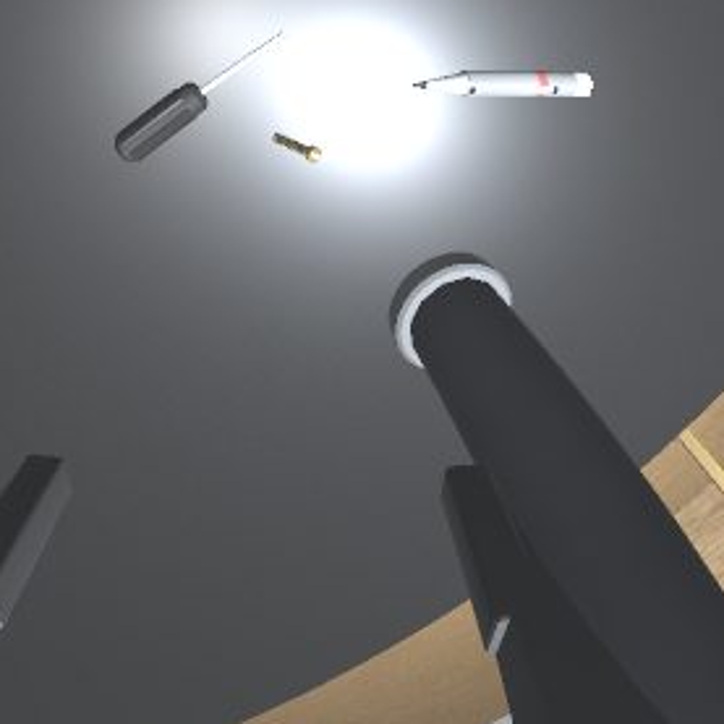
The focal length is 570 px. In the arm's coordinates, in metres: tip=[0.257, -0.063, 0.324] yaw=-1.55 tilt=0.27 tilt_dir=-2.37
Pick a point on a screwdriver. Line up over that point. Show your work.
Screwdriver: at (176, 111)
Going straight down, the gripper lands at: (206, 139)
Gap right in the image: about -0.016 m
Gap up in the image: about 0.021 m
Image right, in the arm's axes = (cos(yaw), sin(yaw)) = (cos(-1.55), sin(-1.55)) = (0.021, -1.000)
Image up, in the arm's axes = (-sin(yaw), cos(yaw)) = (1.000, 0.021)
Move = gap right * image right + gap up * image up = -0.016 * (0.021, -1.000) + 0.021 * (1.000, 0.021) = (0.021, 0.016) m
Goal = tip + move = (0.257, -0.063) + (0.021, 0.016) = (0.278, -0.047) m
Length of the move = sqrt(0.021^2 + 0.016^2) = 0.026 m
Lined up before the move (within 0.02 m)? 0.026 >= 0.02, so no
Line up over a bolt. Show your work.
Bolt: at (299, 147)
Going straight down, the gripper lands at: (206, 139)
Gap right in the image: about 0.052 m
Gap up in the image: about -0.007 m
Image right, in the arm's axes = (cos(yaw), sin(yaw)) = (cos(-1.55), sin(-1.55)) = (0.021, -1.000)
Image up, in the arm's axes = (-sin(yaw), cos(yaw)) = (1.000, 0.021)
Move = gap right * image right + gap up * image up = 0.052 * (0.021, -1.000) + (-0.007) * (1.000, 0.021) = (-0.006, -0.052) m
Goal = tip + move = (0.257, -0.063) + (-0.006, -0.052) = (0.251, -0.115) m
Length of the move = sqrt((-0.006)^2 + (-0.052)^2) = 0.052 m
Lined up before the move (within 0.02 m)? 0.052 >= 0.02, so no
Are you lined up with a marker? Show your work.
Marker: at (513, 84)
Going straight down, the gripper lands at: (206, 139)
Gap right in the image: about 0.181 m
Gap up in the image: about 0.034 m
Image right, in the arm's axes = (cos(yaw), sin(yaw)) = (cos(-1.55), sin(-1.55)) = (0.021, -1.000)
Image up, in the arm's axes = (-sin(yaw), cos(yaw)) = (1.000, 0.021)
Move = gap right * image right + gap up * image up = 0.181 * (0.021, -1.000) + 0.034 * (1.000, 0.021) = (0.038, -0.180) m
Goal = tip + move = (0.257, -0.063) + (0.038, -0.180) = (0.295, -0.243) m
Length of the move = sqrt(0.038^2 + (-0.180)^2) = 0.184 m
Lined up (within 0.02 m)? 0.184 >= 0.02, so no
